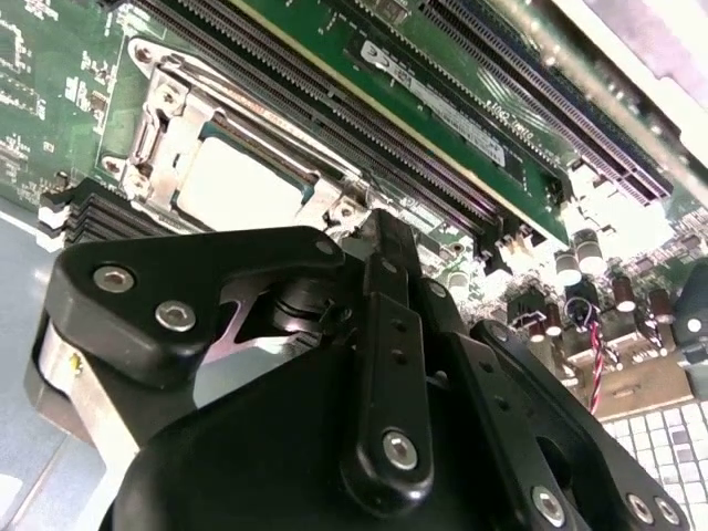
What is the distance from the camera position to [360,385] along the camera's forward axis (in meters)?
0.070

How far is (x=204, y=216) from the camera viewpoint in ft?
0.568

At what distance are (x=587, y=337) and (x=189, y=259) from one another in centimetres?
16.3

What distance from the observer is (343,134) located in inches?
5.49

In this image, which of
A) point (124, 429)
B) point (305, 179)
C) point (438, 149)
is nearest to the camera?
point (124, 429)

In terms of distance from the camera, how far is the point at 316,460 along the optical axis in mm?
61

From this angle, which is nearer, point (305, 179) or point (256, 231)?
point (256, 231)

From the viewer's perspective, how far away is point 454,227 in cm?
16.3

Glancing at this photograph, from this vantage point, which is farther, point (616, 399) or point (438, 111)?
point (616, 399)

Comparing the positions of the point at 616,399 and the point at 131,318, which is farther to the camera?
the point at 616,399

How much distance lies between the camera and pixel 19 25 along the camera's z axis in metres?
0.137

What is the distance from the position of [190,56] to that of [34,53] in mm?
58

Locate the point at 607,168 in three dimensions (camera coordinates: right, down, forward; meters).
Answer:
(0.072, -0.027, 0.122)

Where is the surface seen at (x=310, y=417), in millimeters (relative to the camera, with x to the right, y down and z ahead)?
(-6, 24, 67)

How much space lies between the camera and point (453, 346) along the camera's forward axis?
9.4cm

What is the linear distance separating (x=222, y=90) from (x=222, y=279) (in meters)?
0.078

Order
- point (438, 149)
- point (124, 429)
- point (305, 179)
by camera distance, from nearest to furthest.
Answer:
point (124, 429) < point (438, 149) < point (305, 179)

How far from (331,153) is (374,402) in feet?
0.332

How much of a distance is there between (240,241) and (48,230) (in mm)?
135

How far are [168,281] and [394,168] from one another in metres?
0.089

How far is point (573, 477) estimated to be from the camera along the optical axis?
84 millimetres

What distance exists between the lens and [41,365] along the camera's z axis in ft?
0.255

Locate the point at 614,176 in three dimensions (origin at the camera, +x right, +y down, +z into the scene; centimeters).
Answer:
(7.5, -2.5, 12.4)
